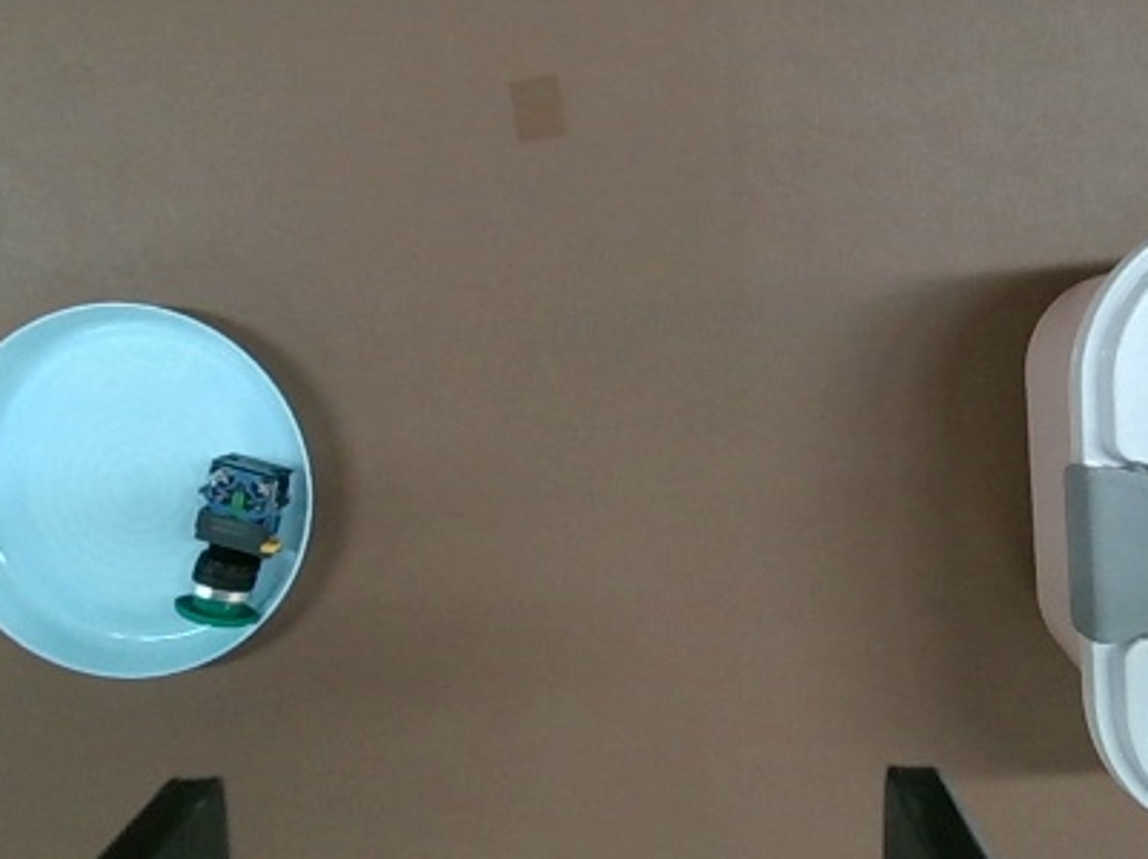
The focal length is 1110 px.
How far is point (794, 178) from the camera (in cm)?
53.7
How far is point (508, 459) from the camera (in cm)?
55.0
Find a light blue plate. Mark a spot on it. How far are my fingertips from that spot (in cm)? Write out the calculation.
Where the fingertips would meet: pixel (563, 793), depth ≈ 16.4 cm
Light blue plate: pixel (81, 439), depth ≈ 54.9 cm
Forward = object depth − fingertip depth = 54.9 − 16.4 = 38.5 cm
Right of the fingertips ≈ -26.4 cm
Down from the fingertips ≈ -2.9 cm
Distance = √(forward² + right² + down²) = √(38.5² + (-26.4)² + (-2.9)²) = 46.8 cm
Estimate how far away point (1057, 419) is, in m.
0.44
